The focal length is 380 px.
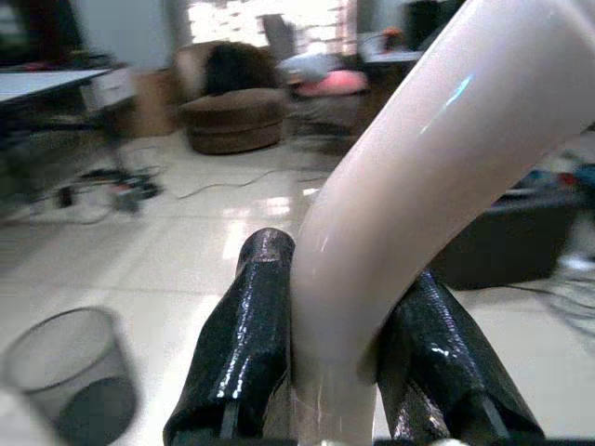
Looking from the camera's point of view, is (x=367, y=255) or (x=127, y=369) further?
(x=127, y=369)

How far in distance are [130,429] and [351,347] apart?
1.006 metres

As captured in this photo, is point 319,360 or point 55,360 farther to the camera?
point 55,360

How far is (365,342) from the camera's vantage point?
68 mm

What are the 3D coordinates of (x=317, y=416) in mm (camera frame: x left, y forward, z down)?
(-4, 76, 40)

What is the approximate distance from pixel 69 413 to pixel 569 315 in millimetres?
1265

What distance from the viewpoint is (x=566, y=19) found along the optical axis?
0.078 meters

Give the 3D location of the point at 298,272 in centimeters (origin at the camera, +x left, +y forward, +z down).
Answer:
(0.0, 7.0, 1.0)

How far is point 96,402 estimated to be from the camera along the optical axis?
790 mm

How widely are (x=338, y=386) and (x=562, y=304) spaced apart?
50.59 inches

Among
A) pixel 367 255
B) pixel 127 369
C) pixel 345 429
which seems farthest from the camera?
pixel 127 369

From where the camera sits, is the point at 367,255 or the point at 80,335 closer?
the point at 367,255

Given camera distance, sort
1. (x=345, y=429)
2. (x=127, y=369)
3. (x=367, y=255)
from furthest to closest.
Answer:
(x=127, y=369)
(x=345, y=429)
(x=367, y=255)

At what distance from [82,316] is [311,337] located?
3.179 feet

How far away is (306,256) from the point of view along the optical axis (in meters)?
0.068

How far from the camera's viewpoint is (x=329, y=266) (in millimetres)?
64

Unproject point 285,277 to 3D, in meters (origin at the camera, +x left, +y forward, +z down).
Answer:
(0.002, 0.074, 0.011)

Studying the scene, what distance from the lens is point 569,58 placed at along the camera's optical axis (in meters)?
0.080

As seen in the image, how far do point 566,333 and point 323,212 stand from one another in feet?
3.978

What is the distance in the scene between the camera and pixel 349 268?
62 millimetres

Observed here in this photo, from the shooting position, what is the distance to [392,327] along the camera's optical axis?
0.065 metres

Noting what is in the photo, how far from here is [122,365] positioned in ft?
2.750

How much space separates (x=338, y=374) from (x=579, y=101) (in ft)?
0.265
